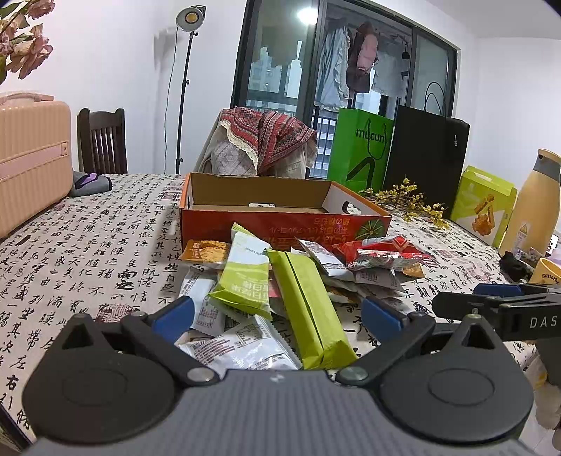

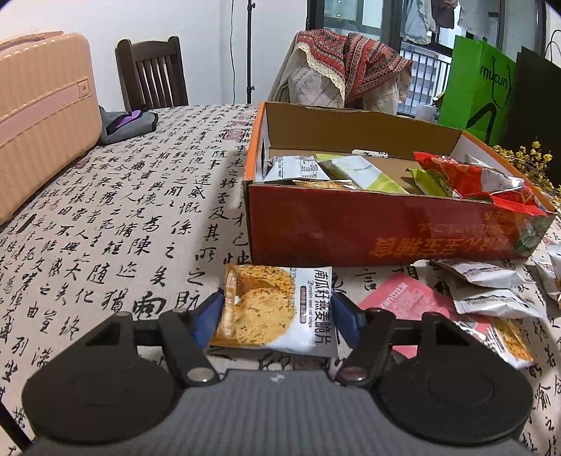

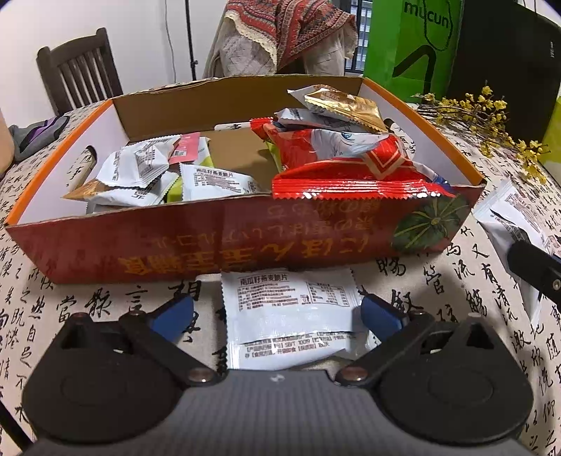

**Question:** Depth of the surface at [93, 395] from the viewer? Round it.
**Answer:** 4 cm

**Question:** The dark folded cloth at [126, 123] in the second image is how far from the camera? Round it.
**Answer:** 45 cm

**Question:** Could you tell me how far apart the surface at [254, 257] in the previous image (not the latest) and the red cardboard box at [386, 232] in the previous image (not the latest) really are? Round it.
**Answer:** 9 cm

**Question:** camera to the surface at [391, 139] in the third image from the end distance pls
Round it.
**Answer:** 76 cm

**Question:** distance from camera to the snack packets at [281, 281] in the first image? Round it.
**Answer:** 26 cm

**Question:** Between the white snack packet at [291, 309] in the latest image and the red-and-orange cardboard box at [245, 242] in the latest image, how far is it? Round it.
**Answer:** 4 cm

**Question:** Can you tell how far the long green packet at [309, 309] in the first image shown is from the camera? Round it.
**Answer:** 22 cm

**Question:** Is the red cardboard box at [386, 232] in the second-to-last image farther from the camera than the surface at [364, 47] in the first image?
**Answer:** no

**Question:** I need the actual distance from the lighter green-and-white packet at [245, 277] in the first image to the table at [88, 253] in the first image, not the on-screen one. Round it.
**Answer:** 26 cm

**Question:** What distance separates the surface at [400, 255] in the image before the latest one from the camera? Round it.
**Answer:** 19 cm

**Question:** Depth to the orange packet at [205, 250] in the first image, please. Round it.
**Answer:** 29 cm

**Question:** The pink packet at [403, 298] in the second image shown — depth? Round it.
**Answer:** 17 cm

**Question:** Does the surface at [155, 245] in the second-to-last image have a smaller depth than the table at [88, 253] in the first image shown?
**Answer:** yes

